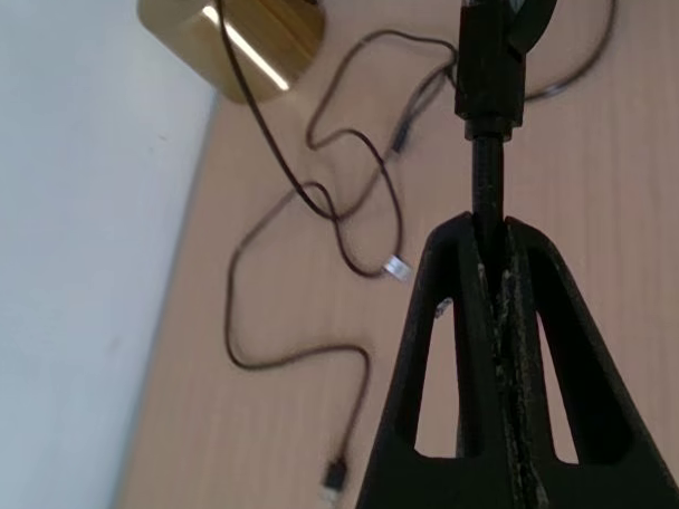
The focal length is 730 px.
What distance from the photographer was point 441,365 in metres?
0.434

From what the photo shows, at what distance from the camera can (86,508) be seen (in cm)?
51.4

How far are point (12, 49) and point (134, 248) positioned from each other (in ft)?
0.527

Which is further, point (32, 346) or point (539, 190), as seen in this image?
point (32, 346)

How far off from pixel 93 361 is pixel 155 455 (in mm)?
81

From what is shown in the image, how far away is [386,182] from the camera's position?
19.43 inches

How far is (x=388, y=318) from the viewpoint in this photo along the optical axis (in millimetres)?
471

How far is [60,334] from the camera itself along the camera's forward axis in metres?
0.522

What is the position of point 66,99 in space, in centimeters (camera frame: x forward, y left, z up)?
(56.0, 19.7, 11.2)

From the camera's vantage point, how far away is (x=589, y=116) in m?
0.452

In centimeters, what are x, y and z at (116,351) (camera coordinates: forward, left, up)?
(55.6, 16.2, -7.2)

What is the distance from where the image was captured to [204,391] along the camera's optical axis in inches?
20.89

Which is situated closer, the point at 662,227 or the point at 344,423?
the point at 662,227

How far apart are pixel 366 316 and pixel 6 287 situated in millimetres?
234

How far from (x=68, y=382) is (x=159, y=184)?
0.178 meters

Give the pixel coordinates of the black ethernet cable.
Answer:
(488,50)

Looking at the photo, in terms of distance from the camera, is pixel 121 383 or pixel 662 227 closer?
pixel 662 227

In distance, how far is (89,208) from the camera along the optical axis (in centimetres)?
56.0
